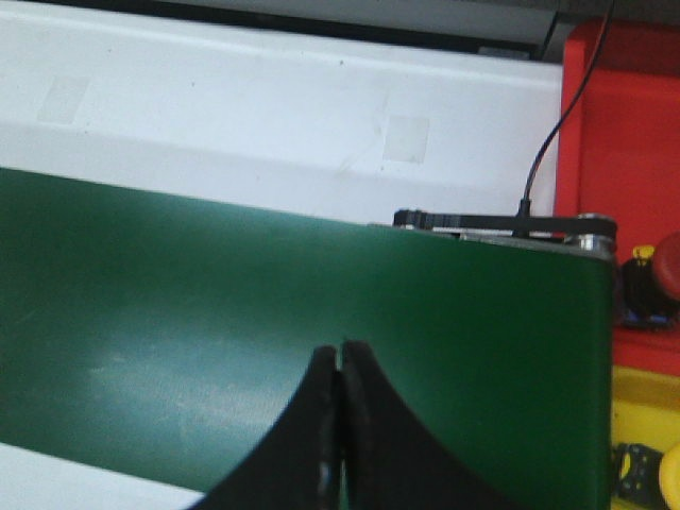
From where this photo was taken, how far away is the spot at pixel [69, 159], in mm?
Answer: 402
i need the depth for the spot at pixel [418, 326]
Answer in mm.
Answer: 258
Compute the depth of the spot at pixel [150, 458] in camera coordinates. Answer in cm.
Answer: 24.4
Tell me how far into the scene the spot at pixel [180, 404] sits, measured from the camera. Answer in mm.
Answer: 253
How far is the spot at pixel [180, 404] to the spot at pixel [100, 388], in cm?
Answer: 4.1
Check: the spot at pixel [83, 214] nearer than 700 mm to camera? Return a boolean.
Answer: true
